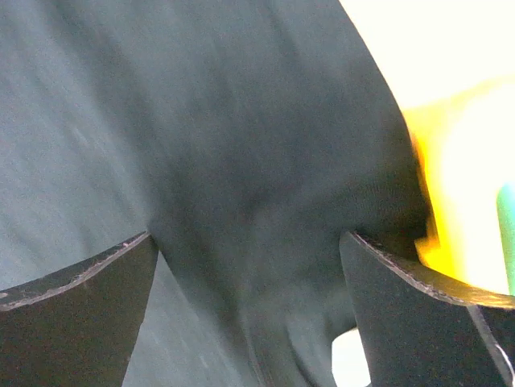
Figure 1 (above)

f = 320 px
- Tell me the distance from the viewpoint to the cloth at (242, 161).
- 134 mm
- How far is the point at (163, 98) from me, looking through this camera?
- 139 mm
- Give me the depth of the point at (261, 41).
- 126 mm
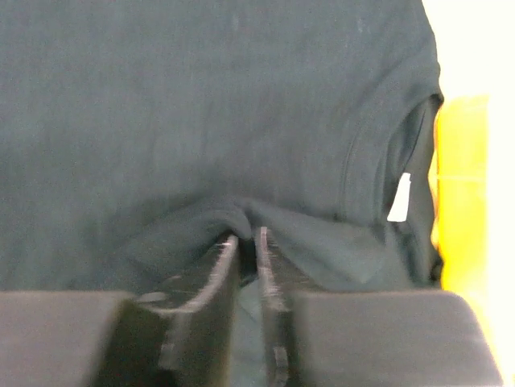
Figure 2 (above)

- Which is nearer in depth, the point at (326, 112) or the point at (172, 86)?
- The point at (172, 86)
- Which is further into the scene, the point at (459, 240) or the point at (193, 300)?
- The point at (459, 240)
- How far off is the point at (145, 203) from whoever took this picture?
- 191 mm
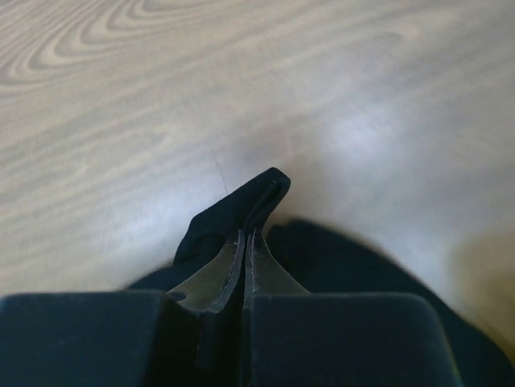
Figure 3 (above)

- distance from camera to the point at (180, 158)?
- 200 mm
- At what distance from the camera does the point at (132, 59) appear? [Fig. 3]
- 196 mm
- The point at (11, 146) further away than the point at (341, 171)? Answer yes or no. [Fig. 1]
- Yes
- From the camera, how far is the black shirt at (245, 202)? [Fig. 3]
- 192 mm
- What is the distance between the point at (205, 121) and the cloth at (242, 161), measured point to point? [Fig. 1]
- 23 mm
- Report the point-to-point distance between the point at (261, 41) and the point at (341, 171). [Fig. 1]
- 61 mm
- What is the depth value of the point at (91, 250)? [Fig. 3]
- 216 mm
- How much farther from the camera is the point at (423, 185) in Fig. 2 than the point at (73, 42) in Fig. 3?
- 62 mm
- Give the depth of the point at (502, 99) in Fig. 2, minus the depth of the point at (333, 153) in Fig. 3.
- 30 mm
